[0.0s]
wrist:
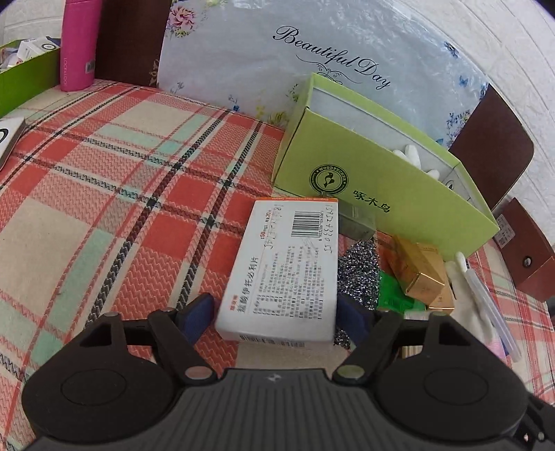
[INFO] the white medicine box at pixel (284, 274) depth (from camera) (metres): 0.143
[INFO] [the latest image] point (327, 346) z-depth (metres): 0.118
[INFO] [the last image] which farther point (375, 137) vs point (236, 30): point (375, 137)
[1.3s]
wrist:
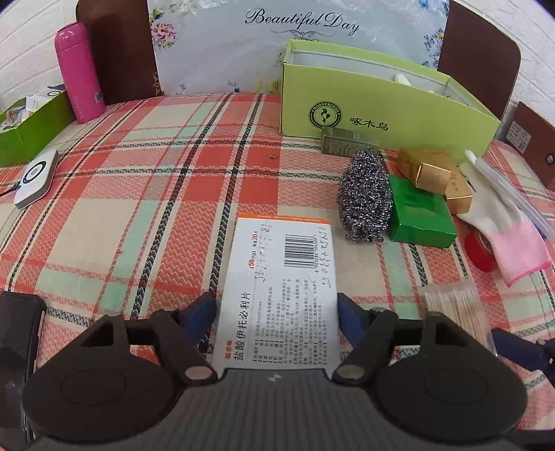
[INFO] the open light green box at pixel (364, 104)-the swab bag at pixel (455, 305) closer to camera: swab bag
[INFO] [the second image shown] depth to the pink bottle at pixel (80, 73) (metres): 0.275
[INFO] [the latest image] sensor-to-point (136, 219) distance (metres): 0.195
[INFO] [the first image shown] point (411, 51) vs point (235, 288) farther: point (411, 51)
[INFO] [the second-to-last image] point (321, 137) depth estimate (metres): 0.200
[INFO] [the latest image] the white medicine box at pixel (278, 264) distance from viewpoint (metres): 0.147
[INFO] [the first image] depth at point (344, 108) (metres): 0.315
